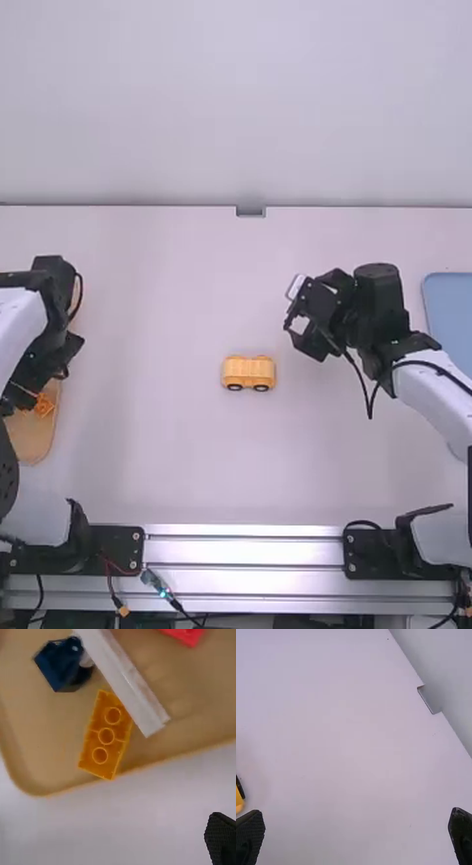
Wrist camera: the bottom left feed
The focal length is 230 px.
Measured from the camera, the farther of the long white plastic bar seen at (121, 674) and the tan wooden tray seen at (17, 772) is the tan wooden tray.
The distance from the camera to the spot at (68, 805) comes out to 0.215 meters.
For the spot at (126, 798) versus the orange-yellow plastic block seen at (106, 733), closer to the camera is the orange-yellow plastic block seen at (106, 733).
From the orange-yellow plastic block seen at (106, 733) to the long white plastic bar seen at (121, 674) it is 0.048 meters.
Of the spot at (2, 779) and the spot at (125, 681), the one sitting further away is the spot at (2, 779).
